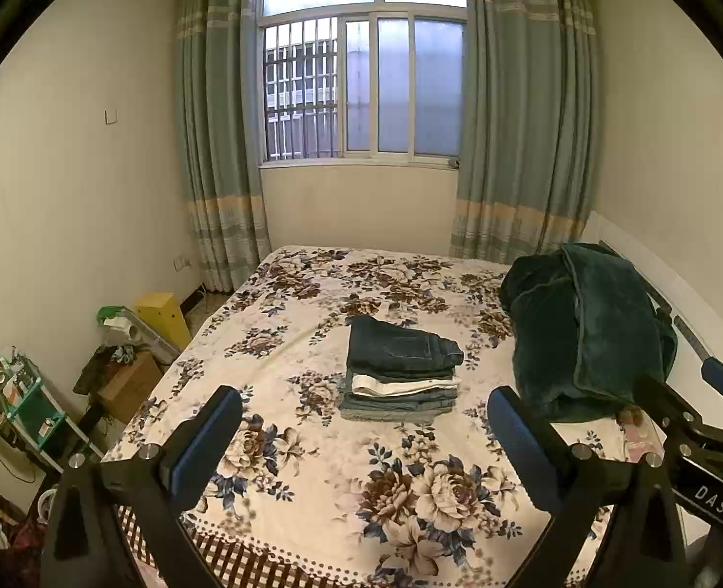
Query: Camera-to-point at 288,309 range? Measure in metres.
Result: 1.22 metres
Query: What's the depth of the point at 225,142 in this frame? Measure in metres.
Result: 1.56 metres
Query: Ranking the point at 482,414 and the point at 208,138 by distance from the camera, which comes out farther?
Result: the point at 208,138
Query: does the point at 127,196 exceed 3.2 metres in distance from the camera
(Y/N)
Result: N
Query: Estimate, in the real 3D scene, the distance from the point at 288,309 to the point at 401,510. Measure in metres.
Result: 0.89 metres
